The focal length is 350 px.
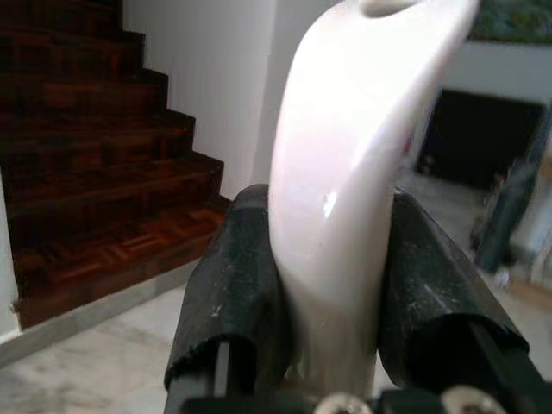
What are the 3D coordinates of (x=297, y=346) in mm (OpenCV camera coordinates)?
(4, 27, 65)

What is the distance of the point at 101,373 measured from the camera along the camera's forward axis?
3.014ft

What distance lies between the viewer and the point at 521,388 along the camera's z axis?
76 mm

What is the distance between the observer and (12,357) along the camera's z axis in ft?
2.965

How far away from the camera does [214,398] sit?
86 millimetres

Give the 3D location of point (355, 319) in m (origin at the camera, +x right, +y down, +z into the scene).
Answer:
(0.014, 0.022, 0.063)

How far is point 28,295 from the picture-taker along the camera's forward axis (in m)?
0.901

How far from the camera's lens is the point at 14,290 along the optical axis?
86.2cm

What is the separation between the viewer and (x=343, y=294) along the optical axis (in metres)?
0.060

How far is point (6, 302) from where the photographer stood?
2.821 feet

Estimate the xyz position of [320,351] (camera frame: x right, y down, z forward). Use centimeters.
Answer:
(0.8, 2.8, 6.4)

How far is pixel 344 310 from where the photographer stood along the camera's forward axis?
0.062m
